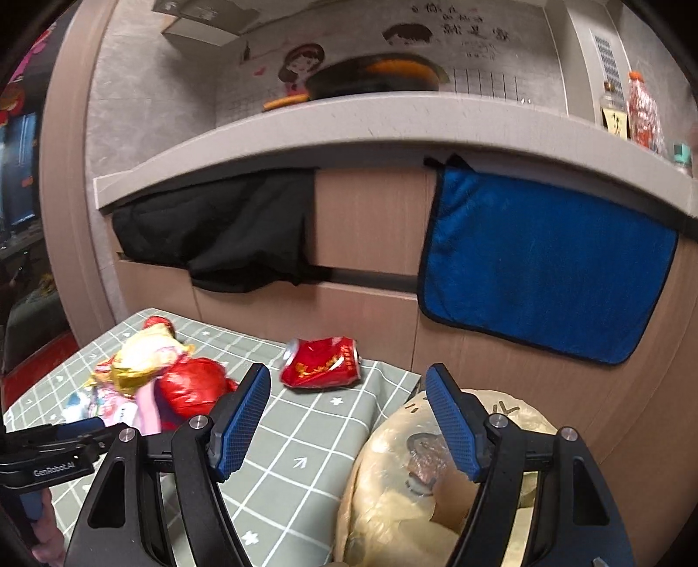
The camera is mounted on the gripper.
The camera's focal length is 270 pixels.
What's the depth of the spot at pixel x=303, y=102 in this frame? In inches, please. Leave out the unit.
22.1
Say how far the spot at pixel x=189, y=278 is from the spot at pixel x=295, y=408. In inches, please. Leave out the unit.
14.4
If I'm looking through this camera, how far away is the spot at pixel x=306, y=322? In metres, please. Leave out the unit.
0.412
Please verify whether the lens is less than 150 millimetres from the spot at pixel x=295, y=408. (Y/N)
N
